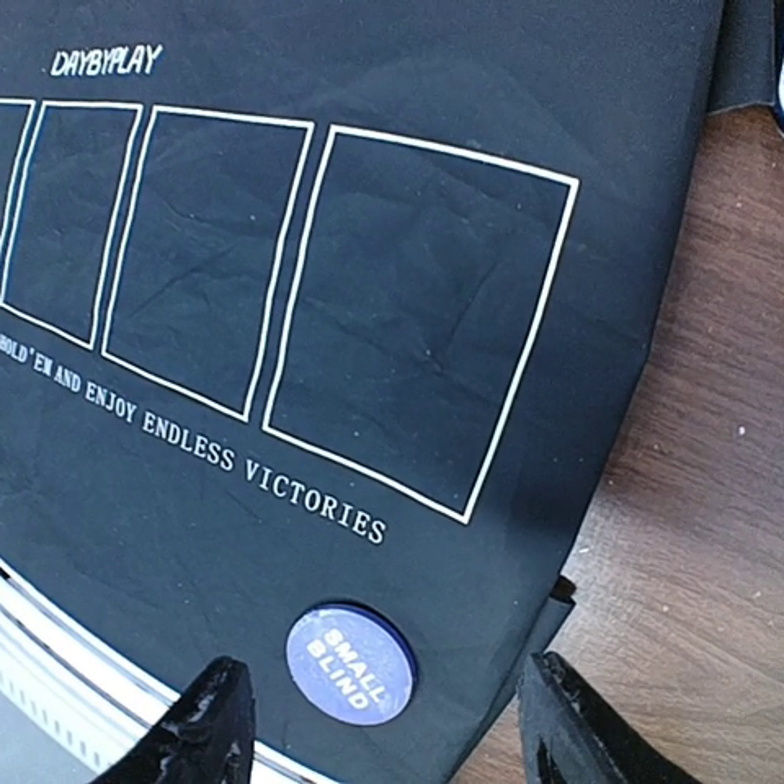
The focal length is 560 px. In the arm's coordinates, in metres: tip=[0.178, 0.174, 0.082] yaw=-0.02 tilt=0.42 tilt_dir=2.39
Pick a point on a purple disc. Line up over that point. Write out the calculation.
Purple disc: pixel (353, 665)
Spot straight below the gripper: (456, 550)
Offset right in the picture ≈ -0.033 m
Offset up in the picture ≈ -0.047 m
Picture right, in the arm's axes = (cos(yaw), sin(yaw)) = (cos(-0.02), sin(-0.02)) = (1.000, -0.020)
Picture up, in the arm's axes = (-sin(yaw), cos(yaw)) = (0.020, 1.000)
Move = offset right × picture right + offset up × picture up = -0.033 × (1.000, -0.020) + (-0.047) × (0.020, 1.000) = (-0.034, -0.046) m
New position = tip + move = (0.178, 0.174) + (-0.034, -0.046) = (0.144, 0.128) m
Length of the move = √((-0.034)² + (-0.046)²) = 0.057 m
Lined up to begin with (within 0.02 m)? 0.057 ≥ 0.02, so no
